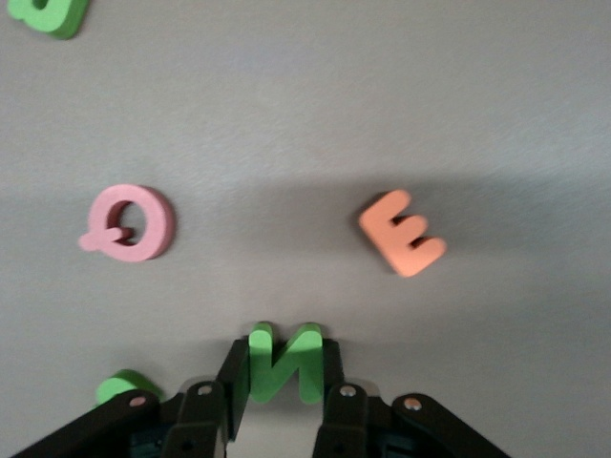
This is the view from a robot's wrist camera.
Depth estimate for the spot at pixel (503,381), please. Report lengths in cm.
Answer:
The spot at pixel (503,381) is at a depth of 15.4 centimeters.
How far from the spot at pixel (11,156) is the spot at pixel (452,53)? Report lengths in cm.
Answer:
The direct distance between the spot at pixel (452,53) and the spot at pixel (11,156) works out to 18.7 centimeters.
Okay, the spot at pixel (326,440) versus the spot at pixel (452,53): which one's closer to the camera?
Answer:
Out of the spot at pixel (326,440) and the spot at pixel (452,53), closest to the camera is the spot at pixel (326,440).
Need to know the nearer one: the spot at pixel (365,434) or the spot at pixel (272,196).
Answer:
In this photo, of the spot at pixel (365,434) and the spot at pixel (272,196), the one closer to the camera is the spot at pixel (365,434).
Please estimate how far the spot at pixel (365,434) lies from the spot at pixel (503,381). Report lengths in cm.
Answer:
Between the spot at pixel (365,434) and the spot at pixel (503,381), the distance is 9.4 centimeters.
